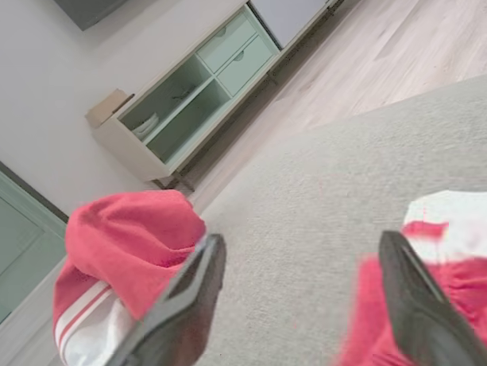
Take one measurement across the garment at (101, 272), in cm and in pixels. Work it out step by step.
Real span ~ 15.9 cm
Endpoints: (54, 332), (167, 190)
Apparent span = sqrt((167 - 54)**2 + (332 - 190)**2) = 181 px
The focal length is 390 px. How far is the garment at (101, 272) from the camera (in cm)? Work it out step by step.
Depth = focal length * real span / apparent span = 390 * 15.9 / 181 = 34.3 cm
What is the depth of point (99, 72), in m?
2.008
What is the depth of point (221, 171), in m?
1.932
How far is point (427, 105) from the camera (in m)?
0.340
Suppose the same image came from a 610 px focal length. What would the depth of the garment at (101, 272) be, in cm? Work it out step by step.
Depth = focal length * real span / apparent span = 610 * 15.9 / 181 = 53.6 cm
